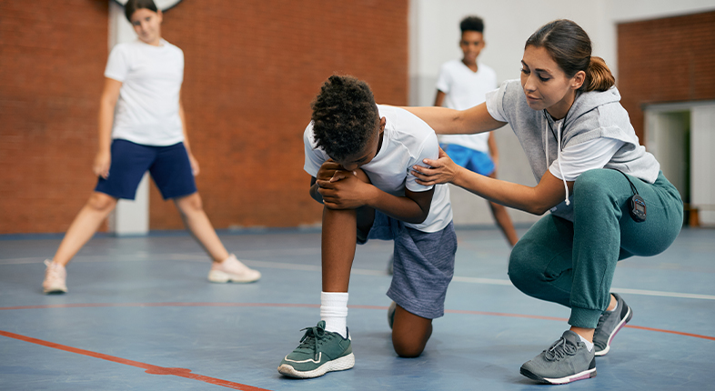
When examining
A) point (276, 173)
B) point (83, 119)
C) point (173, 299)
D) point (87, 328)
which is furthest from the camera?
point (276, 173)

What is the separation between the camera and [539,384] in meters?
1.78

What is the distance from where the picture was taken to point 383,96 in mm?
9773

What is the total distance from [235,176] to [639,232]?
270 inches

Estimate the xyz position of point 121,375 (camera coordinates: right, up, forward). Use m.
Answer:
(-0.62, -0.47, 1.80)

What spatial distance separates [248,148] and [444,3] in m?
3.92

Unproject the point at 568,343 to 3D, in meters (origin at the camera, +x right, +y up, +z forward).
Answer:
(0.56, -0.39, 1.81)

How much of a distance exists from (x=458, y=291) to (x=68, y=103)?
5270 millimetres

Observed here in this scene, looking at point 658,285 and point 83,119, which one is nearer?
point 658,285

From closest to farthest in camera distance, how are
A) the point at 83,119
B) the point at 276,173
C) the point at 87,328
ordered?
1. the point at 87,328
2. the point at 83,119
3. the point at 276,173

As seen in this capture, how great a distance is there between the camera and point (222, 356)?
2039mm

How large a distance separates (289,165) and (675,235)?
7112 millimetres

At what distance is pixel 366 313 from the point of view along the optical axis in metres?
2.85

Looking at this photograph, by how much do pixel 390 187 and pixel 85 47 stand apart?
613 centimetres

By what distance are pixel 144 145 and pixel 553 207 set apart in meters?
2.32

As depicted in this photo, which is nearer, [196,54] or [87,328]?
[87,328]

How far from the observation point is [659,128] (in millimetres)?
11945

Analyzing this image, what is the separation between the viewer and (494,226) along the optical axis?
10.9 m

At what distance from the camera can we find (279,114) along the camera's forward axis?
8.70 m

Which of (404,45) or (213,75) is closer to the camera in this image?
(213,75)

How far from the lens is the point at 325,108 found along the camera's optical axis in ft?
5.54

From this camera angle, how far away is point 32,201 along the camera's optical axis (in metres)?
6.95

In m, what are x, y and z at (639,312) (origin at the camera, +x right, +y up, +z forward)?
(1.17, -0.49, 2.85)
